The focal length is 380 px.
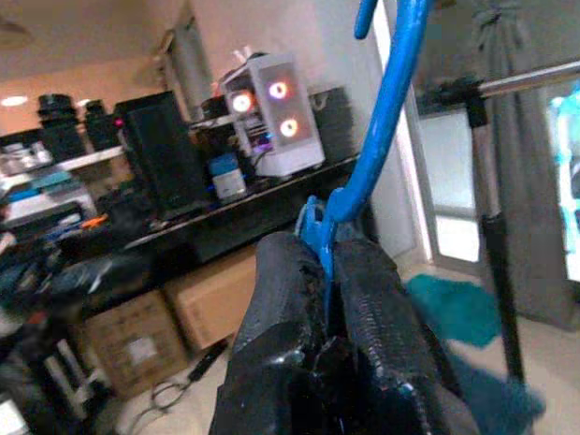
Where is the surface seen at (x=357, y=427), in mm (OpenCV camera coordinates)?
(11, 35, 64)

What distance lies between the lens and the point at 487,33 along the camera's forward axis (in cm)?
107.0

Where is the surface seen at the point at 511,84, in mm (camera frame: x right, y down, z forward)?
(244, -147, 412)

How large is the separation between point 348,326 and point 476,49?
4.243 ft

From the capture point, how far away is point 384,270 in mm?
72

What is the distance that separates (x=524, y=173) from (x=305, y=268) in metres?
1.212

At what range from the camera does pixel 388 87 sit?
66mm

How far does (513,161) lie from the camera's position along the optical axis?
3.560 ft

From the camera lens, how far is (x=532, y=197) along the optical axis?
1.087m

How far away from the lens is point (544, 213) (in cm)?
108.0

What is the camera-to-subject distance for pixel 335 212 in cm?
8.0

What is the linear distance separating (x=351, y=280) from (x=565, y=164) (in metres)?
1.357

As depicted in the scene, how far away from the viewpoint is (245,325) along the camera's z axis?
0.217 feet

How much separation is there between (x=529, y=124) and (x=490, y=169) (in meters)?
0.698

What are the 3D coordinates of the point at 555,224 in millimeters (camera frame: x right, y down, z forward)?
(766, 21, 1082)

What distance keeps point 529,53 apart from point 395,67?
4.125ft

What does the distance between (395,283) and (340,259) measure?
1.1 cm

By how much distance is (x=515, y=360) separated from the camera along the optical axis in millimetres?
593
